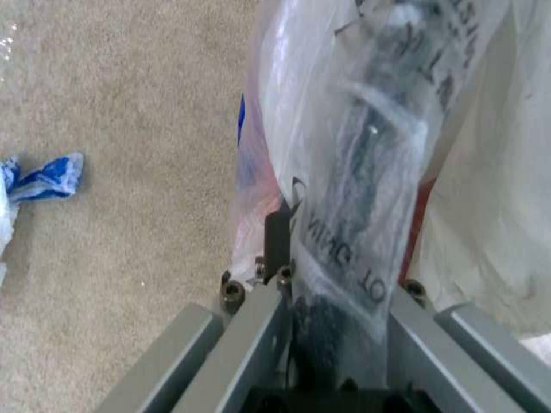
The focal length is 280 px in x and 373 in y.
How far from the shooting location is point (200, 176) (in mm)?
385

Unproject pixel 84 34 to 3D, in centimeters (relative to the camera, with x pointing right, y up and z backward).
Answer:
(-23.9, 16.2, -34.8)

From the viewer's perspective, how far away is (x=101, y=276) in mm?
370

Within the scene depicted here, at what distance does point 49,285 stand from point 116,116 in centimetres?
18.6

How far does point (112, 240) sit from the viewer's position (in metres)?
0.369

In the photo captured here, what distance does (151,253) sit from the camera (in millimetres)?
379

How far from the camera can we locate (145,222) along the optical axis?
0.375 m

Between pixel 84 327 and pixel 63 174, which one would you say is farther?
pixel 84 327

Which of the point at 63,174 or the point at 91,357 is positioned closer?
the point at 63,174

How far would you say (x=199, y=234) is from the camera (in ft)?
1.280

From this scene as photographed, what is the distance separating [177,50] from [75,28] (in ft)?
0.401

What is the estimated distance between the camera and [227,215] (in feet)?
1.301

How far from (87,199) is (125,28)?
0.172 meters

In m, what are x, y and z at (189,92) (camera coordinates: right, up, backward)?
(-0.115, 0.114, -0.376)

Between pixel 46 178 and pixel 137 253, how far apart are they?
12.2cm

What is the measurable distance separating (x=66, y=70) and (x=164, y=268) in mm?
223

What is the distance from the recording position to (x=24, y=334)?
0.360 metres

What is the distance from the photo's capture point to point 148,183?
0.373 m

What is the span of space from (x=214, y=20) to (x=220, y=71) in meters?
0.051

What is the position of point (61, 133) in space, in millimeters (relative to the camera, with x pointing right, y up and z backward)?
(-268, 69, -350)
